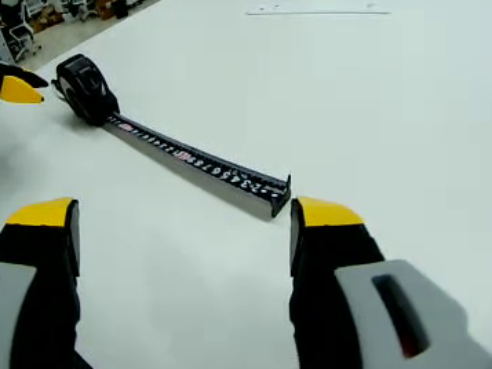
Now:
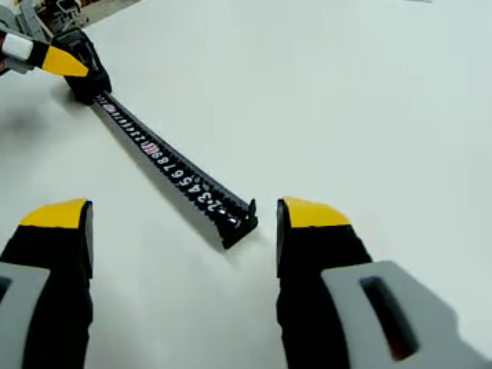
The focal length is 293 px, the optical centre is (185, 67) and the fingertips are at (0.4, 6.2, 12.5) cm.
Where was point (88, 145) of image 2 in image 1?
[114, 162]
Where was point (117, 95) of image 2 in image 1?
[127, 115]
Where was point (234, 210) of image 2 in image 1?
[274, 187]
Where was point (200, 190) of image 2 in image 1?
[240, 179]
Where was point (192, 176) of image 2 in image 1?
[229, 171]
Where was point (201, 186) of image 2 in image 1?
[240, 176]
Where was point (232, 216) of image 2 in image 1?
[273, 191]
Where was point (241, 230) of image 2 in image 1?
[282, 202]
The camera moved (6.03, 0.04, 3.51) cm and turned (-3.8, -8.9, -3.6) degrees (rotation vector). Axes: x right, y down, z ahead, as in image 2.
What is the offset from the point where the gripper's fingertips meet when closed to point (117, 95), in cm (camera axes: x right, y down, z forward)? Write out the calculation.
In image 1: (127, 115)
Lens distortion: small
With the camera's turn undone = (127, 115) rotated by (3.8, 8.9, 3.6) degrees = (171, 92)
Disparity in x = 171 − 117 = 54 px
Pixels from centre = 171 − 185 = -14 px
Depth = (focal length × move right − pixels from centre × move ahead) ÷ disparity = (293 × 6.03 − (-14) × 3.51) ÷ 54 = (1766.79 − (-49.14)) ÷ 54 = 1815.93 ÷ 54 = 33.6 cm
Right of the camera ≈ -8.0 cm
Down from the camera ≈ 3.3 cm
From the fingertips = (right, down, depth) − fingertips = (-8.0, 3.3, 33.6) − (0.4, 6.2, 12.5) = (-8.4, -2.9, 21.1) cm
Between the fingers? no
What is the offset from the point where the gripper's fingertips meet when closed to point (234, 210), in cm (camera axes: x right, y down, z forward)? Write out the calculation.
In image 1: (274, 187)
Lens distortion: too large to triangulate
Estimated depth ≈ 14.1 cm
Right of the camera ≈ 2.6 cm
Down from the camera ≈ 7.6 cm
From the fingertips = (right, down, depth) − fingertips = (2.6, 7.6, 14.1) − (0.4, 6.2, 12.5) = (2.2, 1.4, 1.6) cm
Between the fingers? no
